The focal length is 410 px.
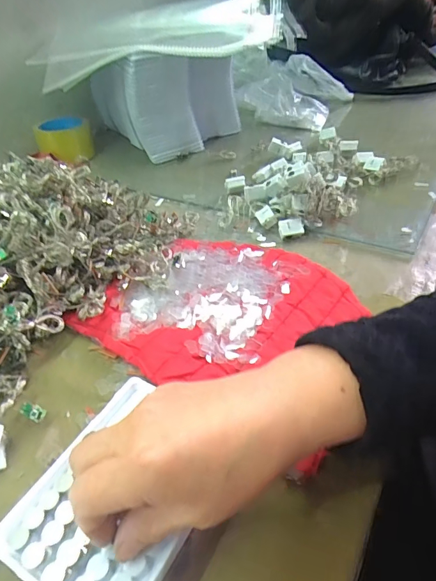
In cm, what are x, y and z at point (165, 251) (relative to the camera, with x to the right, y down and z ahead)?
(-5.7, -4.3, 45.0)

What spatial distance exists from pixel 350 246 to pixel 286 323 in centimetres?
13.9

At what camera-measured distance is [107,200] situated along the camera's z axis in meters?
0.479

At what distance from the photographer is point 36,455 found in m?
0.299

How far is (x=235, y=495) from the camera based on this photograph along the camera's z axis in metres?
0.189

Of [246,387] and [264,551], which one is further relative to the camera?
[264,551]

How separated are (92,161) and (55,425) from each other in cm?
49.6

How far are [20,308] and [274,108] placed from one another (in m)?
0.558

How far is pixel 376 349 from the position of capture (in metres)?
0.212

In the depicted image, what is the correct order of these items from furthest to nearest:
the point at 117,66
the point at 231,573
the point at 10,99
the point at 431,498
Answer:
the point at 10,99 → the point at 117,66 → the point at 431,498 → the point at 231,573

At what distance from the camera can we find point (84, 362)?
0.359m

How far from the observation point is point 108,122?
2.642 feet

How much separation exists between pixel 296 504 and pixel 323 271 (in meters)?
0.228

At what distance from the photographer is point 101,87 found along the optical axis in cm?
73.8

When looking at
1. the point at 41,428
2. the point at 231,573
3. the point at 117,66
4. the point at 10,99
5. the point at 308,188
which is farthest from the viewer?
the point at 10,99

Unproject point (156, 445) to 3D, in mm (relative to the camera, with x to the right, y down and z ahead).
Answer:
(-28, 71, 186)

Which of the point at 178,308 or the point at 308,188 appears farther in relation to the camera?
the point at 308,188

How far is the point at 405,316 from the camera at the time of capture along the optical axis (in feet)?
0.765

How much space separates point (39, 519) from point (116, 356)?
146 millimetres

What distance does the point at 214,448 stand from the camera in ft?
0.617

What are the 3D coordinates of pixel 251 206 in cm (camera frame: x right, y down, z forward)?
(4.2, -10.4, 50.5)

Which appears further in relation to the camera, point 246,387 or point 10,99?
point 10,99

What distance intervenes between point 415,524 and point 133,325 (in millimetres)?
298
